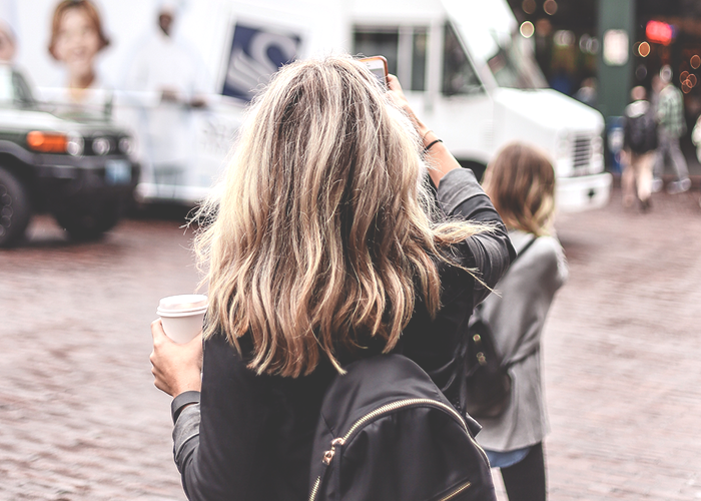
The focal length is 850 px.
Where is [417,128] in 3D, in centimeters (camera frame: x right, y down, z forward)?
(14, -26, 179)

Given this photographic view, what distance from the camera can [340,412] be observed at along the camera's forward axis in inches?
51.6

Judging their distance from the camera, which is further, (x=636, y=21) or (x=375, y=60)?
(x=636, y=21)

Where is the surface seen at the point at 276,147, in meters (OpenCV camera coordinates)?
(-0.12, -0.17, 1.41)

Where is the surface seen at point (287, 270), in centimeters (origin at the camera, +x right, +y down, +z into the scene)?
(-10, 3, 140)

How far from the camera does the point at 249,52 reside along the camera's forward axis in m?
10.7

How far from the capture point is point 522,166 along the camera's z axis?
3.10m

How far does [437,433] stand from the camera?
52.0 inches

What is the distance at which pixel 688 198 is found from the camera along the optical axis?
50.1 ft

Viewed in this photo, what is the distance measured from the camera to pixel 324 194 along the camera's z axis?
1.40 metres

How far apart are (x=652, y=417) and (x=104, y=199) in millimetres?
6514

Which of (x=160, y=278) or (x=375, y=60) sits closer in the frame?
(x=375, y=60)

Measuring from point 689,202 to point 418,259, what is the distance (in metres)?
14.5

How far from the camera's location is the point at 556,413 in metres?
4.85

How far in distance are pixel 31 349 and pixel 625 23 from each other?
1537 centimetres

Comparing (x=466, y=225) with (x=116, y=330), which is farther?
(x=116, y=330)

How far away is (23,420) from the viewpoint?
441 centimetres

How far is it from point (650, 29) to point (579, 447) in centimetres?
2118

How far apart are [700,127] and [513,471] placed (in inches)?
485

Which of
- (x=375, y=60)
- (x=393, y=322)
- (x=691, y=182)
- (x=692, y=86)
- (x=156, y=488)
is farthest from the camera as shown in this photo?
(x=692, y=86)

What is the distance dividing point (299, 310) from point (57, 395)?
385cm

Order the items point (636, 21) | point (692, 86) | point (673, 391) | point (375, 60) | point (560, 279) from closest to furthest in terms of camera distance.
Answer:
point (375, 60)
point (560, 279)
point (673, 391)
point (636, 21)
point (692, 86)

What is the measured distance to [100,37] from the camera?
11.2 metres
